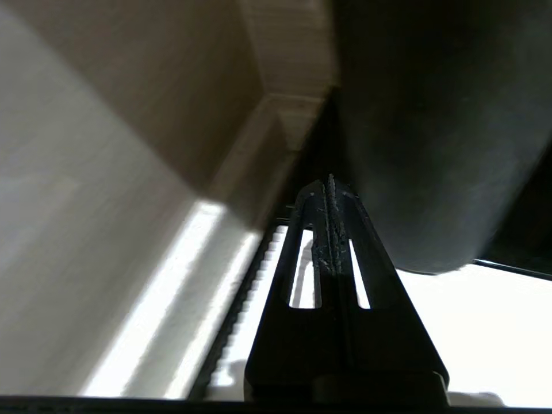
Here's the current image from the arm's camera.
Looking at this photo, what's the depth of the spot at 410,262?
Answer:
Its depth is about 14.0 centimetres.
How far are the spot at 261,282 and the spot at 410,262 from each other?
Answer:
Estimated: 6.3 centimetres.
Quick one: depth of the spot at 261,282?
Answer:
It's about 16.4 centimetres away.
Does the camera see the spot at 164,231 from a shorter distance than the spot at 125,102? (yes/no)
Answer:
no
